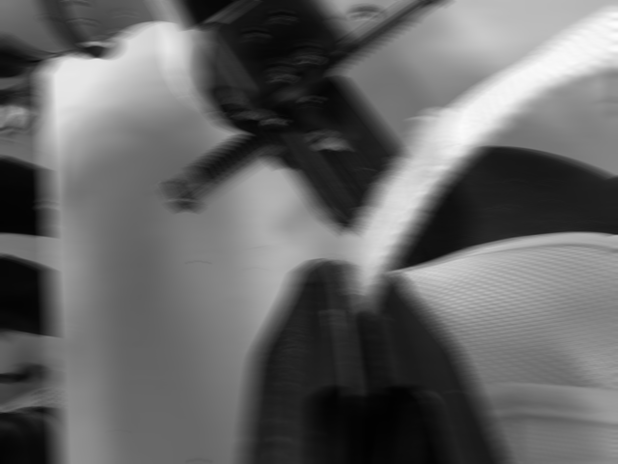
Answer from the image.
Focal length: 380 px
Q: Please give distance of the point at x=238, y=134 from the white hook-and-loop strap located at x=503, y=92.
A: Roughly 0.164 m.
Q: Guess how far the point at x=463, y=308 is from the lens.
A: Roughly 0.085 m.
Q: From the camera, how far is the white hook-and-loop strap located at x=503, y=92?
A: Roughly 0.069 m.
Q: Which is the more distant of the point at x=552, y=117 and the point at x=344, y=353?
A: The point at x=552, y=117.
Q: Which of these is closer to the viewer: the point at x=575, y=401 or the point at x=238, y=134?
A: The point at x=575, y=401.
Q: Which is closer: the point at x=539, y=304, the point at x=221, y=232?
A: The point at x=539, y=304.
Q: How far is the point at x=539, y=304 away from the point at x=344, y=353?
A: Roughly 0.051 m.
